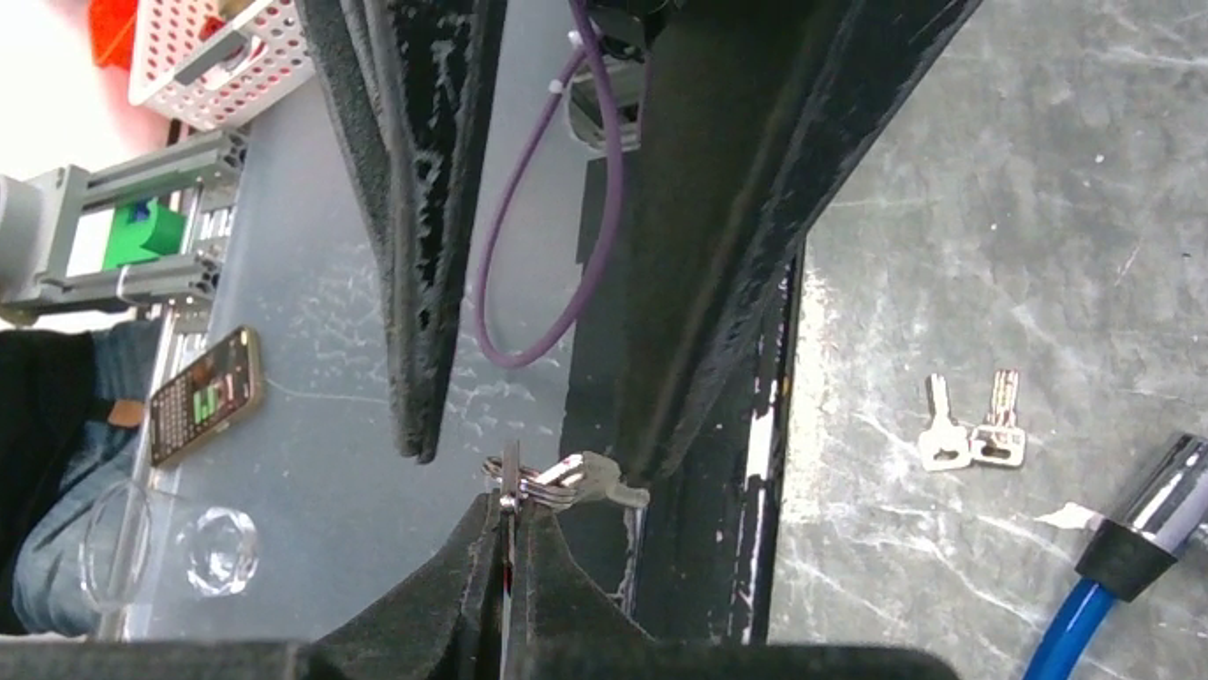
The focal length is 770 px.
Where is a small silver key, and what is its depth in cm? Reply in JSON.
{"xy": [946, 439], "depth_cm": 32.2}
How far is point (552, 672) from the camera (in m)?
0.03
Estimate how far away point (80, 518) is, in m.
0.79
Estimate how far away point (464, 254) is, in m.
0.09
